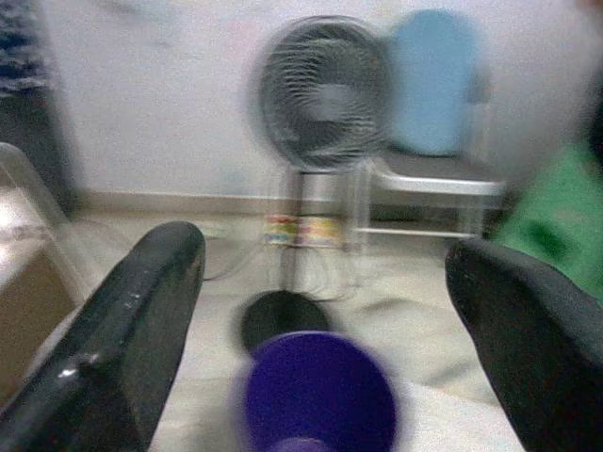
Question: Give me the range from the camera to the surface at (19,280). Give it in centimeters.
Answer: Roughly 29.7 cm from the viewpoint.

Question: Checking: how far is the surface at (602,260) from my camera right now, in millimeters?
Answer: It's 830 mm away.

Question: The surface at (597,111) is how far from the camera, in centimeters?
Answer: Close to 83.5 cm.

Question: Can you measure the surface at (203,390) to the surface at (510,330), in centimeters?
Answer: ~91.1 cm

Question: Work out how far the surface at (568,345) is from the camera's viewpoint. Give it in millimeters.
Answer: About 59 mm from the camera.

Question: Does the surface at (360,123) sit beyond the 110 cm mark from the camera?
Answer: No.

